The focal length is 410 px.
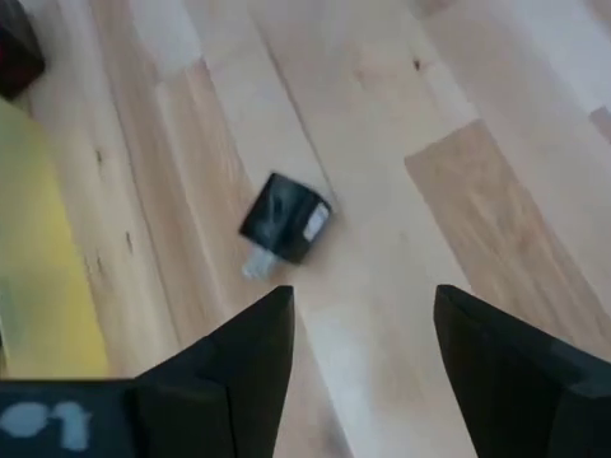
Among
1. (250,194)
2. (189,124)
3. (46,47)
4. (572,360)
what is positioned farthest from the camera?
(46,47)

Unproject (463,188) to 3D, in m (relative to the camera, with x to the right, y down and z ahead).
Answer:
(0.083, -0.021, 0.210)

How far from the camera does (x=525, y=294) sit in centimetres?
18.7

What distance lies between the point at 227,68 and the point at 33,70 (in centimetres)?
18.3

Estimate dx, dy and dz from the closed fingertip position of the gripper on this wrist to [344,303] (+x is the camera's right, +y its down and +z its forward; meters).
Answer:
(0.004, 0.019, 0.109)

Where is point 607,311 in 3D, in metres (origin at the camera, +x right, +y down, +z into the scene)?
(0.135, 0.037, 0.173)

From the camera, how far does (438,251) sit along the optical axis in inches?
8.15

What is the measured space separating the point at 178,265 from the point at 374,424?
149mm

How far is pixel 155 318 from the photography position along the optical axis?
25.8 centimetres

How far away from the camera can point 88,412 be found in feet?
0.118

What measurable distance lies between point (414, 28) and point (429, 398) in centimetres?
21.0

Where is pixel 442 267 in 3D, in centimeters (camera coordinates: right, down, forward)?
(6.9, 2.0, 20.4)

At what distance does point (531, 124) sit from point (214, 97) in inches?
7.90

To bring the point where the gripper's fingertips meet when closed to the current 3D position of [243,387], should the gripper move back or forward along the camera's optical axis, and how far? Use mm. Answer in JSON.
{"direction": "back", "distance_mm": 44}

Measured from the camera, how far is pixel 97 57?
0.343 m

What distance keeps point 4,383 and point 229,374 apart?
3.0cm

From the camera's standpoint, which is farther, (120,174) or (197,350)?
(120,174)

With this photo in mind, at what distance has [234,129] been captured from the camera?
275 mm

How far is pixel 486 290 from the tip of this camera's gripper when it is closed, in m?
0.111

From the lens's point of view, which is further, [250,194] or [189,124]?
[189,124]

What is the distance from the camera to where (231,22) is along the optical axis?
0.989 feet

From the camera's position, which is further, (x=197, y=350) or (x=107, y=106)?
(x=107, y=106)

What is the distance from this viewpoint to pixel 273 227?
0.208 metres

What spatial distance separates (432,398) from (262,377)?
0.145 m

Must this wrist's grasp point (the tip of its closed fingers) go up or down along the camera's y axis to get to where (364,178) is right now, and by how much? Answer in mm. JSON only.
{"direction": "up", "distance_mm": 49}

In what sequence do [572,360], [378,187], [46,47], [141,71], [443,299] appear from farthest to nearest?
[46,47] > [141,71] > [378,187] > [443,299] > [572,360]

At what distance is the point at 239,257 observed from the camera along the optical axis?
0.248 meters
